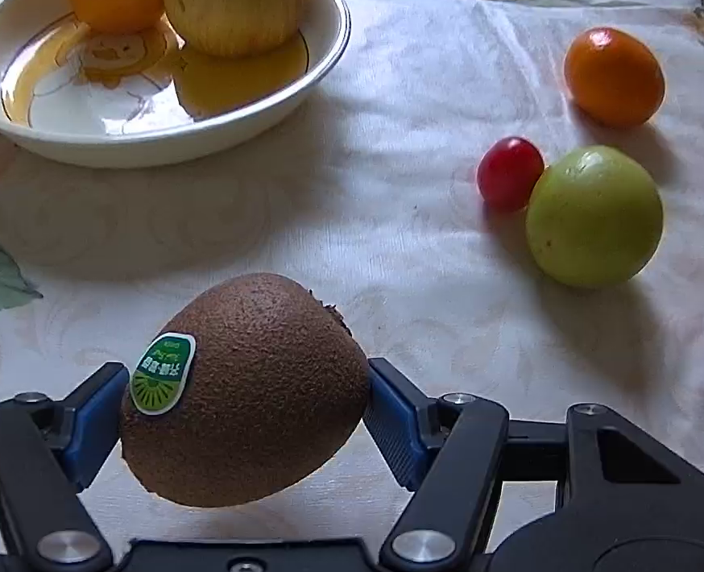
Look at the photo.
[request] From the camera's point of view, which is nearer: pixel (593,395) or the brown kiwi located at (246,390)?
[a] the brown kiwi located at (246,390)
[b] pixel (593,395)
[reply] a
[request] From the camera's point of view, which is nearer: pixel (278,359) or pixel (594,367)?
[a] pixel (278,359)
[b] pixel (594,367)
[reply] a
[request] From the camera's point of view, which is nearer: pixel (566,388) or pixel (662,287)?
[a] pixel (662,287)
[b] pixel (566,388)
[reply] b
